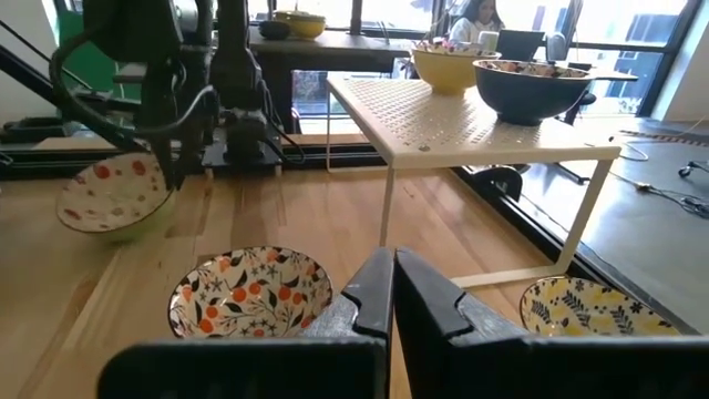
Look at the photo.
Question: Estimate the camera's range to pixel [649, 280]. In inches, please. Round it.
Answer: 68 in

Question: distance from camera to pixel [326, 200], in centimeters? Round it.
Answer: 53 cm

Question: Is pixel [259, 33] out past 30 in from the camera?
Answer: yes

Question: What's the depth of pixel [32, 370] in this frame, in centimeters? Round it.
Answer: 27 cm

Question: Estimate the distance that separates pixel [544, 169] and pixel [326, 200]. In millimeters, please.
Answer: 2895 mm

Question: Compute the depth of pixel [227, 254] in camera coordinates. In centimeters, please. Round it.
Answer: 32 cm

